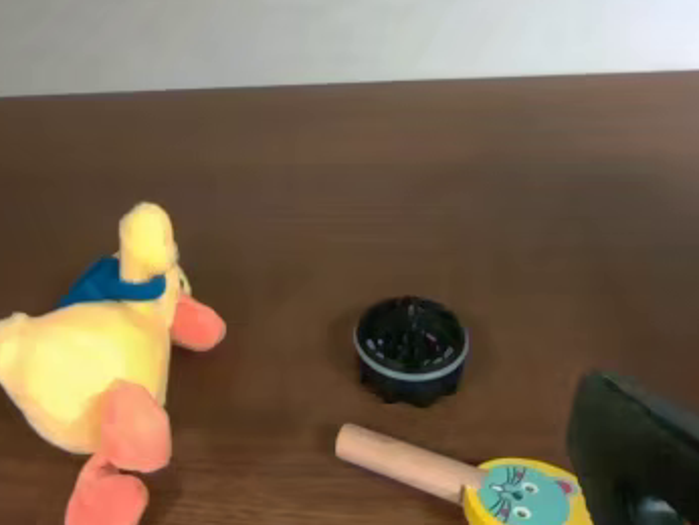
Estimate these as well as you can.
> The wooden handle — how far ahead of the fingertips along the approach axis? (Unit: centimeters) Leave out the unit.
11.1
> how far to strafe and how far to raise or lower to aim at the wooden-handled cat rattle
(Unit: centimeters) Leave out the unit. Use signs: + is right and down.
+9.2, +13.8
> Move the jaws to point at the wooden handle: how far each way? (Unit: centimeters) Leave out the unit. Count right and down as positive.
+6.0, +14.5
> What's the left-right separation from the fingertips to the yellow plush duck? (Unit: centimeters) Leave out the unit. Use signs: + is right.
-7.7
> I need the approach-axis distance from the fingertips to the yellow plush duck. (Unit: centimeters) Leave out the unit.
13.6
